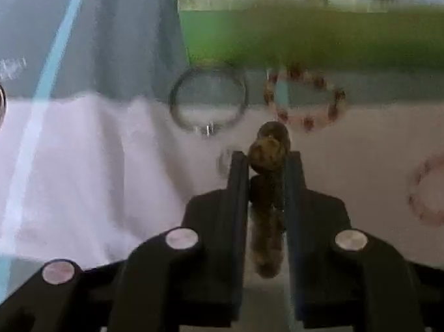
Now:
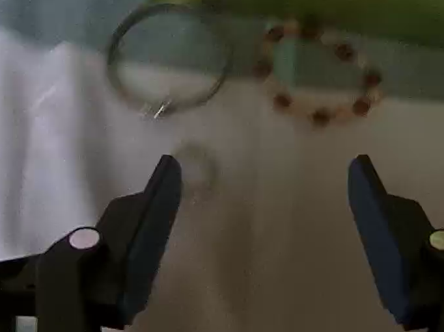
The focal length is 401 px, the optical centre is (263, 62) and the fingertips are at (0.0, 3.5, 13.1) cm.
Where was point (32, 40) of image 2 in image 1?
[115, 99]
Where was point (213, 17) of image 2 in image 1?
[232, 71]
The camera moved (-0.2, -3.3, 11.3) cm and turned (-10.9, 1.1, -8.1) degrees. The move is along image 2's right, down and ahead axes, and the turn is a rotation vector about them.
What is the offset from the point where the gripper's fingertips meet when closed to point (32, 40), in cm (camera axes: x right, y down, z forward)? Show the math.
Same point in image 1: (115, 99)
Lens distortion: too large to triangulate
Estimated depth ~ 18.3 cm
Right of the camera ~ -12.0 cm
Down from the camera ~ -1.1 cm
Offset = (right, down, depth) - fingertips = (-12.0, -1.1, 18.3) - (0.0, 3.5, 13.1) = (-12.0, -4.6, 5.2) cm
Between the fingers? no
